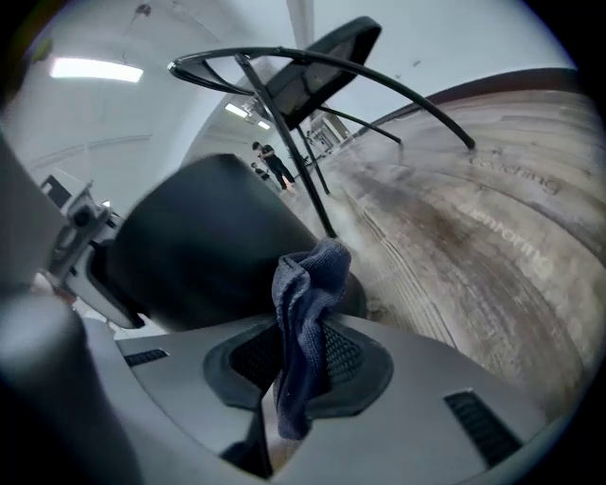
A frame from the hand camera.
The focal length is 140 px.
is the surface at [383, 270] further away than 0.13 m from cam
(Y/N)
Y
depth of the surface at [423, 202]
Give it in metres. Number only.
0.221
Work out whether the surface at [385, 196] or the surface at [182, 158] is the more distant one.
surface at [182, 158]
